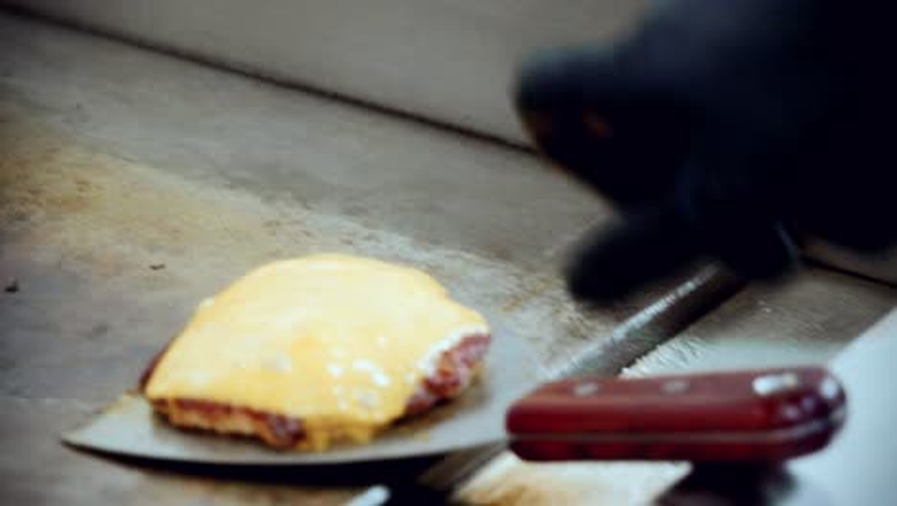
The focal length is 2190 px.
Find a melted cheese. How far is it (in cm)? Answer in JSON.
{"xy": [319, 344], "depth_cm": 73.4}
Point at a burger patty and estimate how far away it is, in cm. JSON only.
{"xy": [290, 426], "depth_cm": 71.5}
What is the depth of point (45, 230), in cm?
90.1
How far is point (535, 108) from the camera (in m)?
0.601
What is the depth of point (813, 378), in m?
0.636
